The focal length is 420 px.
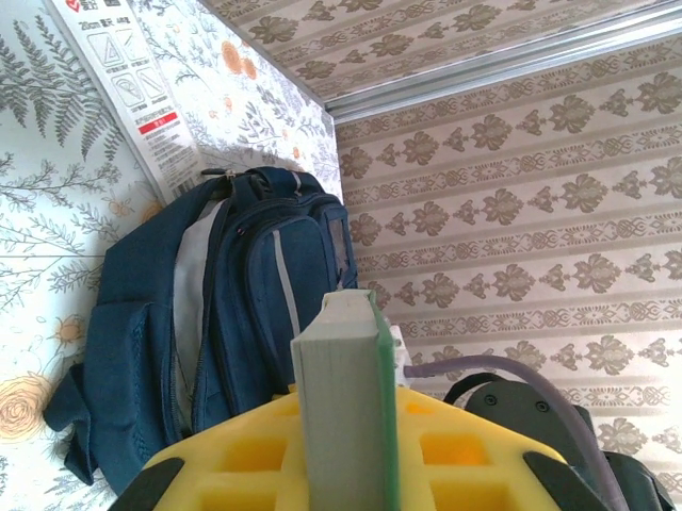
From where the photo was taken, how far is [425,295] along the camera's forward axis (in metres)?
0.81

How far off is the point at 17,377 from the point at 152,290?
9.0cm

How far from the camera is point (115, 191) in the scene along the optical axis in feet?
1.09

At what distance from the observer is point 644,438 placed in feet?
2.23

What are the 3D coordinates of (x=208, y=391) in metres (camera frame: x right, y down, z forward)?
(-0.096, 0.095, 0.291)

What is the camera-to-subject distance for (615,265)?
697mm

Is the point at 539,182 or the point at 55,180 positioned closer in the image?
the point at 55,180

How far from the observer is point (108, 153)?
32.9 cm

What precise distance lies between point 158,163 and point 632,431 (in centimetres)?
81.2

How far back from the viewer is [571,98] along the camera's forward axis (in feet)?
2.37

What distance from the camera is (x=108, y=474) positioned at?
0.887 ft

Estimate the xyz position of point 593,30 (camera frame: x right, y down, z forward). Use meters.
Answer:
(0.414, -0.377, 0.685)

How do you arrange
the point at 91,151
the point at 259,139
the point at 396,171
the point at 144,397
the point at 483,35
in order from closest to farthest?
the point at 144,397 → the point at 91,151 → the point at 259,139 → the point at 483,35 → the point at 396,171

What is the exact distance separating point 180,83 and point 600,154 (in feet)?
2.20

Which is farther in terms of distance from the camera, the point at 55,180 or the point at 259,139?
the point at 259,139

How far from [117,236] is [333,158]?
1.743 feet

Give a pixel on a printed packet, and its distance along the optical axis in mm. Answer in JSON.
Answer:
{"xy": [128, 85], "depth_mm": 350}

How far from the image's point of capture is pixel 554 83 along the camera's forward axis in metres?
0.73
